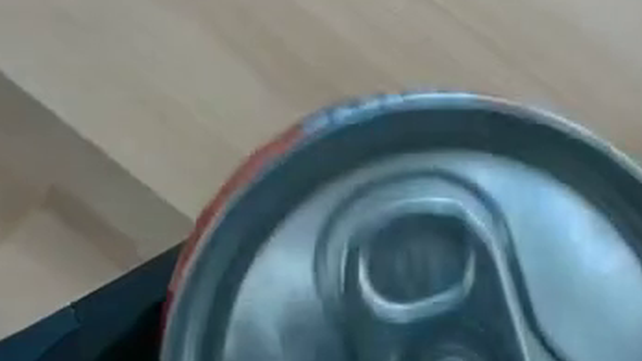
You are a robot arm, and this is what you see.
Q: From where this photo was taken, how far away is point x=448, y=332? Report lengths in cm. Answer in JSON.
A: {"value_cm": 6.8}
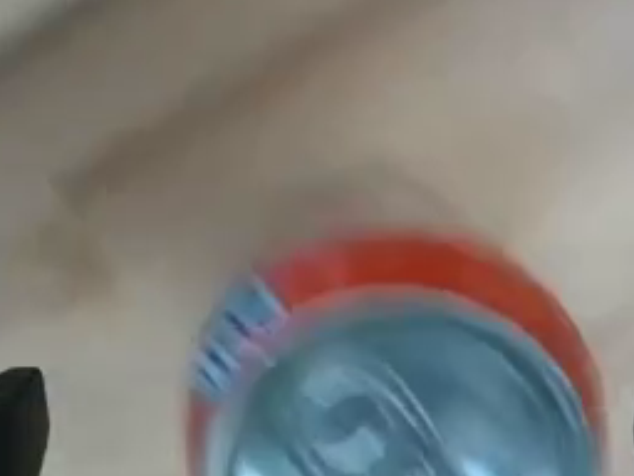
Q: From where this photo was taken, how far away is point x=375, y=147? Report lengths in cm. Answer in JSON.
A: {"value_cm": 22.0}
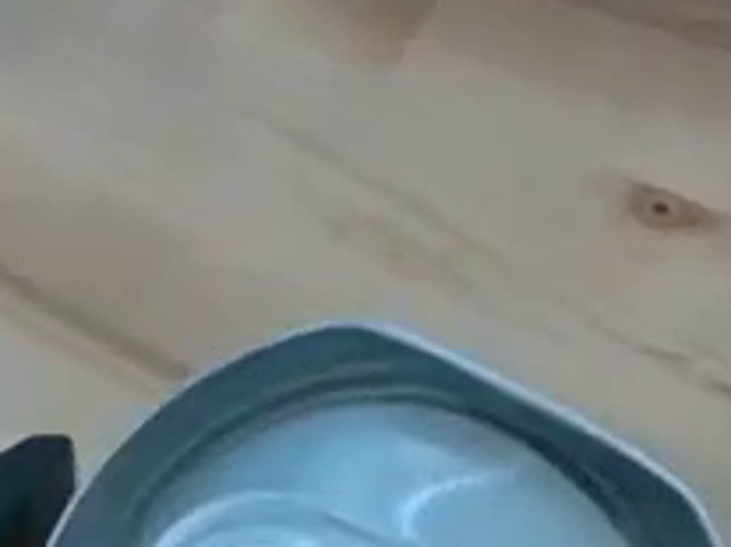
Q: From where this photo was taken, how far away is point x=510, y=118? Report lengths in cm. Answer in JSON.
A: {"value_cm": 24.2}
